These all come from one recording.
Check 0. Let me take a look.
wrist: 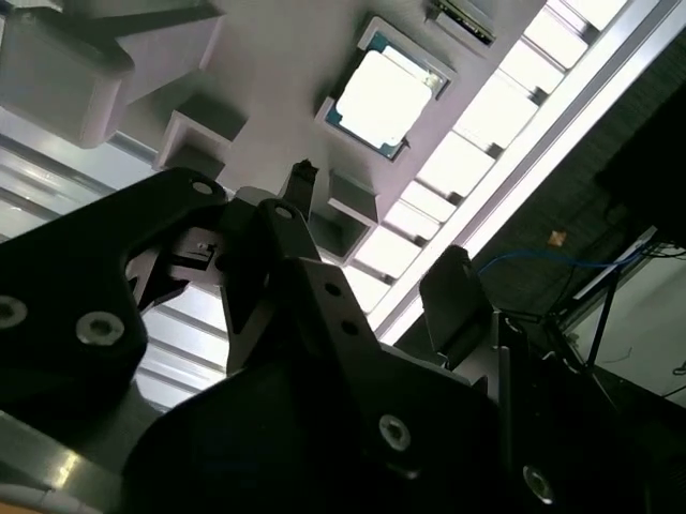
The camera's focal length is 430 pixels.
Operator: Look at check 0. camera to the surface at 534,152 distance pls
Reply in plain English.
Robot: The range from the camera to the surface at 534,152 is 269 millimeters.
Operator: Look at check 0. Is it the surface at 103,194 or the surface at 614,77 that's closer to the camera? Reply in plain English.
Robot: Measured from the camera, the closer of the surface at 103,194 and the surface at 614,77 is the surface at 614,77.
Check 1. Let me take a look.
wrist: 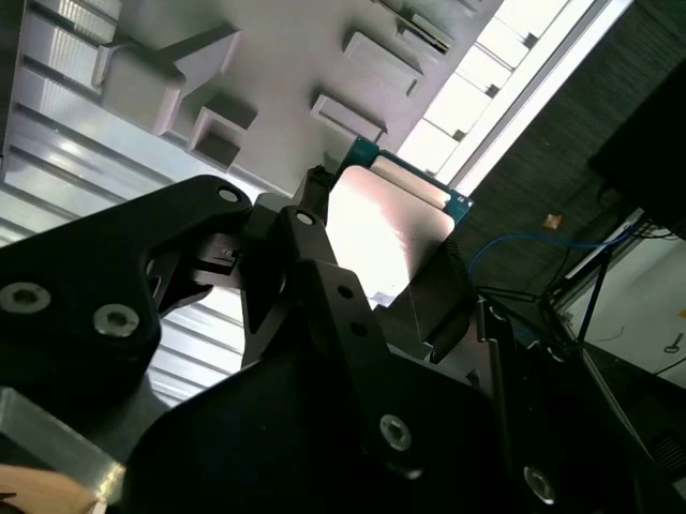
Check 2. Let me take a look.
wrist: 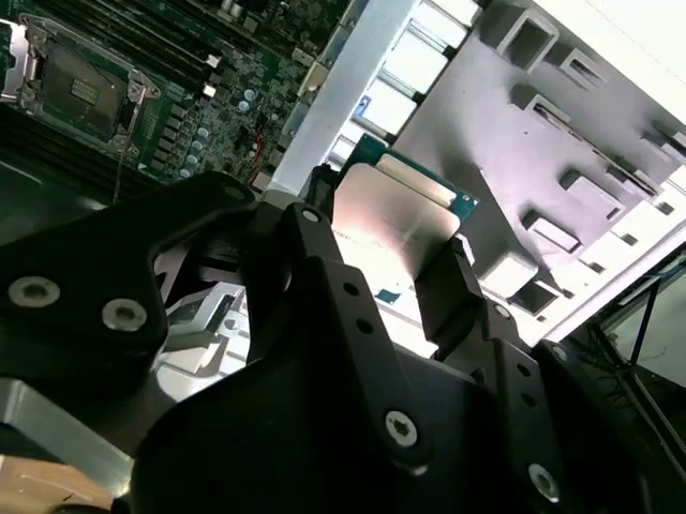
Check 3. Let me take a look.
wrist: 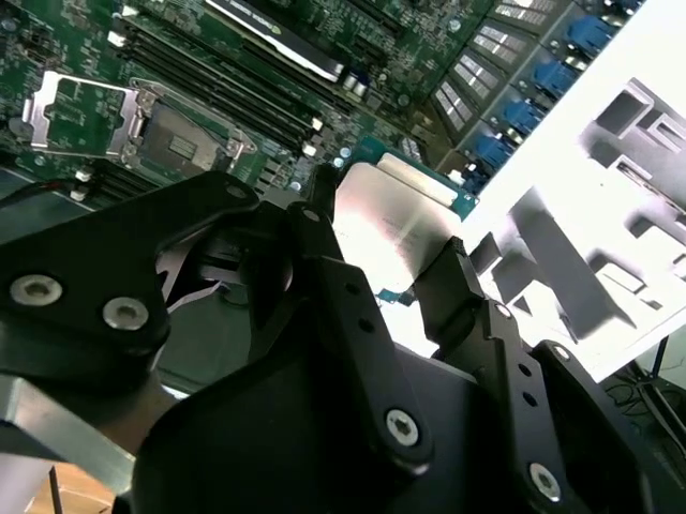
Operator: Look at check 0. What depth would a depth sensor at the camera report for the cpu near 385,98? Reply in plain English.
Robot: Looking through the camera, the cpu near 385,98 is about 233 millimeters away.
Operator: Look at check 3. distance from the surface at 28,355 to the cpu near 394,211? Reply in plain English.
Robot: The actual distance between the surface at 28,355 and the cpu near 394,211 is close to 112 millimeters.
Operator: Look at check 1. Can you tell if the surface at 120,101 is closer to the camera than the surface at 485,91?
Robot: Yes.
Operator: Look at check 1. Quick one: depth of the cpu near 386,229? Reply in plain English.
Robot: The distance between the camera and the cpu near 386,229 comes out to 152 millimeters.
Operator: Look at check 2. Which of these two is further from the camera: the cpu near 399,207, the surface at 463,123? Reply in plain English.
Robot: Of the cpu near 399,207 and the surface at 463,123, the one farther from the camera is the surface at 463,123.
